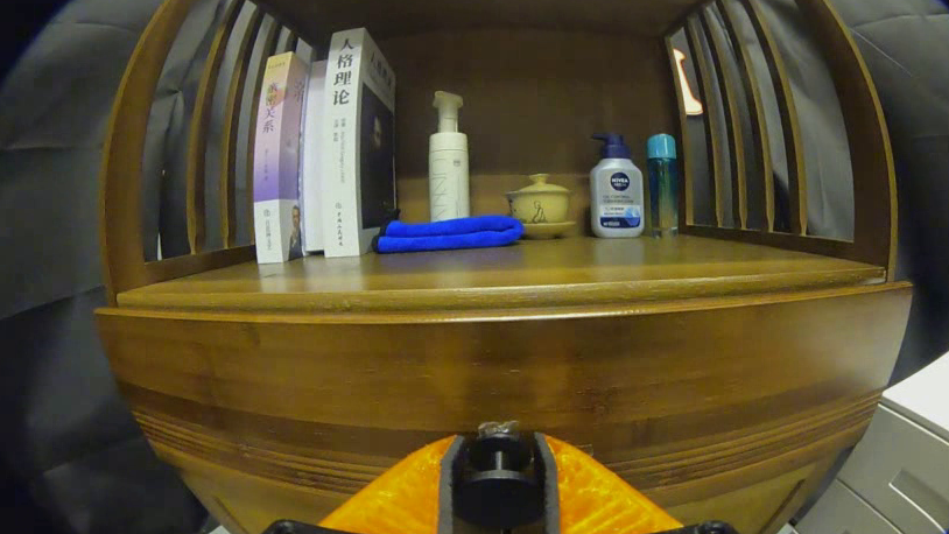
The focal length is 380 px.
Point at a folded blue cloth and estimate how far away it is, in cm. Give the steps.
Location: (450, 233)
Opposite edges: (379, 238), (523, 229)
Size in pixels = √((523 - 379)² + (238 - 229)²) = 144 px
Actual size ≈ 13.2 cm
Distance from the camera = focal length · actual size / size in pixels = 380 · 13.2 / 144 = 34.8 cm
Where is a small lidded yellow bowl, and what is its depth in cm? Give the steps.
Location: (542, 204)
Opposite edges: (509, 209), (570, 204)
Size in pixels = √((570 - 509)² + (209 - 204)²) = 61 px
Actual size ≈ 6.7 cm
Distance from the camera = focal length · actual size / size in pixels = 380 · 6.7 / 61 = 41.7 cm
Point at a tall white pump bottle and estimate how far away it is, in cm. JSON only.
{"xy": [449, 160], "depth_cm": 38.0}
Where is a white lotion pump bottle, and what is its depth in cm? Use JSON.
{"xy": [617, 187], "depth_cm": 40.3}
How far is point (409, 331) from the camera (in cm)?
15.5
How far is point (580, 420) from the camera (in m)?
0.157
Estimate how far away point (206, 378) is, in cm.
15.2
